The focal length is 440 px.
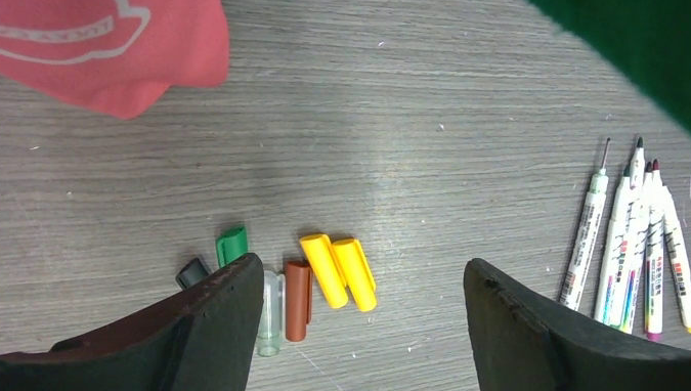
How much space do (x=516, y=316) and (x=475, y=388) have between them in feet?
0.708

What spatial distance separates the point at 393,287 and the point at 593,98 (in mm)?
167

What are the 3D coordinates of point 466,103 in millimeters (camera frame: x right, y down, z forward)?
(66, -50, 240)

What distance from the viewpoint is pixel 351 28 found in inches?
8.52

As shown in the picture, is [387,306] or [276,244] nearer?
[276,244]

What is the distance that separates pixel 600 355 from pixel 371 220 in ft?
0.581

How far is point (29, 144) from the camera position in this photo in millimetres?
189

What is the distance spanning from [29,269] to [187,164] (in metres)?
0.081

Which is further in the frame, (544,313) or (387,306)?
(387,306)

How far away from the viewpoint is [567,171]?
0.876ft

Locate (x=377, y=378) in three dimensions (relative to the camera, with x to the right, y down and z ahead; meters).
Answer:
(0.019, 0.108, 0.255)

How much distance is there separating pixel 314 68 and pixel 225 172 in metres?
0.065

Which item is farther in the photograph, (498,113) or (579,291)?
(579,291)

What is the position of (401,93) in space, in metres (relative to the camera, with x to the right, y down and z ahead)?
(0.029, -0.052, 0.229)

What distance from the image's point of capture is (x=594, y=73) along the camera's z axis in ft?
0.852

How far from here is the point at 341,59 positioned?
0.218 m

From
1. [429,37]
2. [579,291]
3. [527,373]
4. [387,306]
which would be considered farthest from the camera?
[579,291]

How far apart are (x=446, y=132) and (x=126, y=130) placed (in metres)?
0.156

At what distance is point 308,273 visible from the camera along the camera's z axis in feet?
0.737

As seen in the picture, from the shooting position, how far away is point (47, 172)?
192mm

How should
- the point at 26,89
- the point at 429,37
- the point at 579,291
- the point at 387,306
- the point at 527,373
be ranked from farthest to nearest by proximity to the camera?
the point at 579,291
the point at 387,306
the point at 429,37
the point at 26,89
the point at 527,373

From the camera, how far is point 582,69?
0.843ft

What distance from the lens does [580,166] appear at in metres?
0.269
